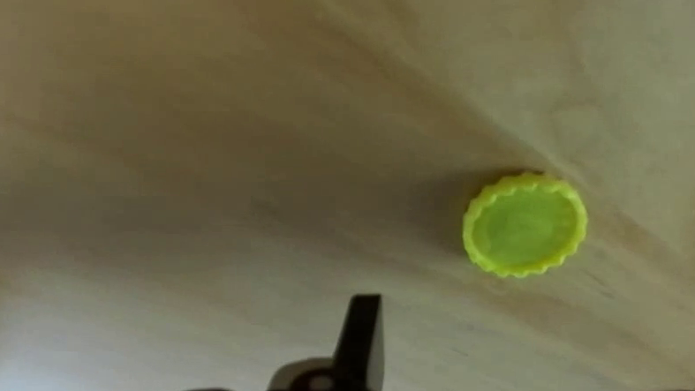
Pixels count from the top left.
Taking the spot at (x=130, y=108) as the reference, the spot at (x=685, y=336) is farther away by 1.9 inches.
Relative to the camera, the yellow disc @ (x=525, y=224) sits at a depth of 6.3 inches.
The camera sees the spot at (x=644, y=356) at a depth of 8.0 inches.
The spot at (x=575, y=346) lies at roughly 7.9 inches from the camera.
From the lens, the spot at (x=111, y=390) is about 8.5 inches away.
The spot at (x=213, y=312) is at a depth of 7.5 inches.
